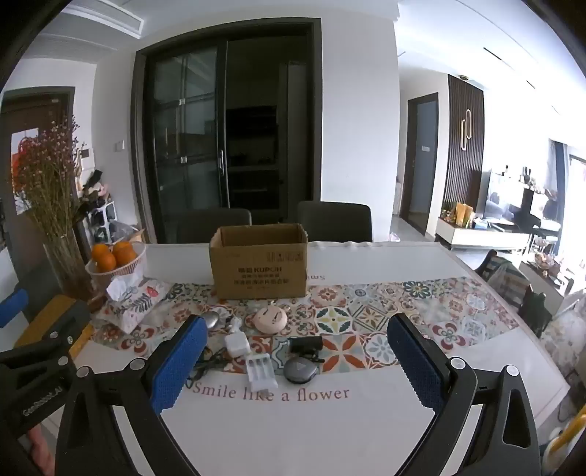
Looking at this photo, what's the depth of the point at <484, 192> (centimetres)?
226.0 cm.
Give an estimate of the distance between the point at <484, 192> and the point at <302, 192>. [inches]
103.7 in.
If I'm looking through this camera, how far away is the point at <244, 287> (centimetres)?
54.8 cm.
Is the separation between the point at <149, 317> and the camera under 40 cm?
No.
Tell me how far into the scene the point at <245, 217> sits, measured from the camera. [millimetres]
919 mm.
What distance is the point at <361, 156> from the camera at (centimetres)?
150.3 cm.
